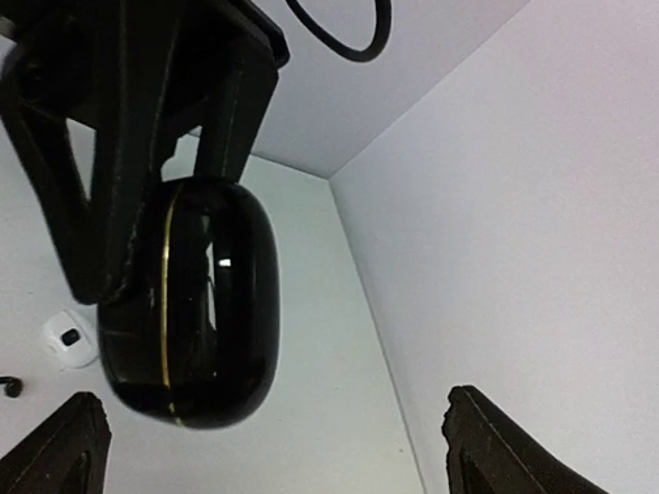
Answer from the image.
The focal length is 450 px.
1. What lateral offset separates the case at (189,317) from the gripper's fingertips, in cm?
It's 1.6 centimetres left.
